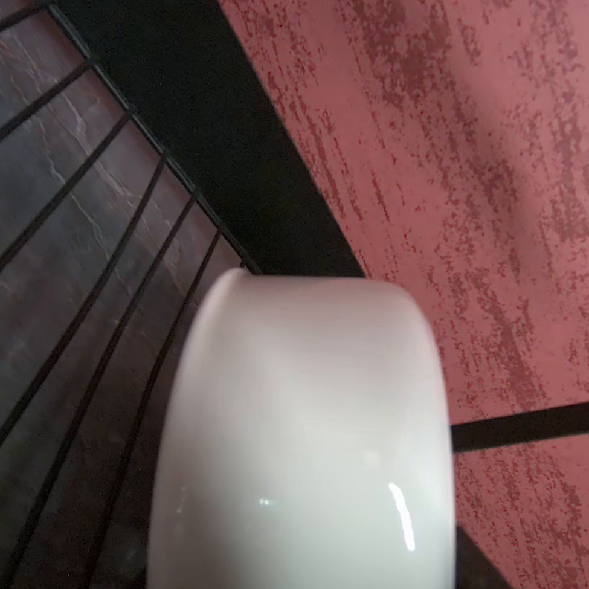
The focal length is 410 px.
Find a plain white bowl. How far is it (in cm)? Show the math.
Location: (304, 469)
Opposite edges: (154, 480), (453, 480)
Apparent size = 453 - 154 = 299 px
Physical size ≈ 5.2 cm
Distance from the camera = focal length · physical size / apparent size = 410 · 5.2 / 299 = 7.1 cm
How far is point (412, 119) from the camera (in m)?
0.28
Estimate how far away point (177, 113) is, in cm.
15.2
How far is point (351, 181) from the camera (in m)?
0.31
